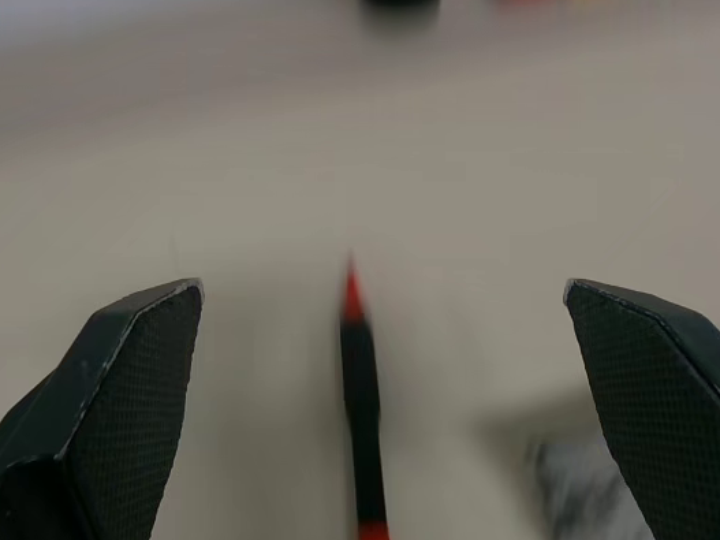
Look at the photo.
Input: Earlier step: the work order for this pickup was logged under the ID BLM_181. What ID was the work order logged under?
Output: BLM_181
Input: Let me know the depth of the red-ended marker near column 361, row 398. Use a full sentence.
Output: The camera depth at the red-ended marker near column 361, row 398 is 20.5 cm.
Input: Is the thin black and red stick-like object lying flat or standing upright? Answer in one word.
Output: Flat
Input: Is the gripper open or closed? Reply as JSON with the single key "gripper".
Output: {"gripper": "open"}
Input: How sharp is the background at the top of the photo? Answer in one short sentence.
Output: The background at the top is very blurry.
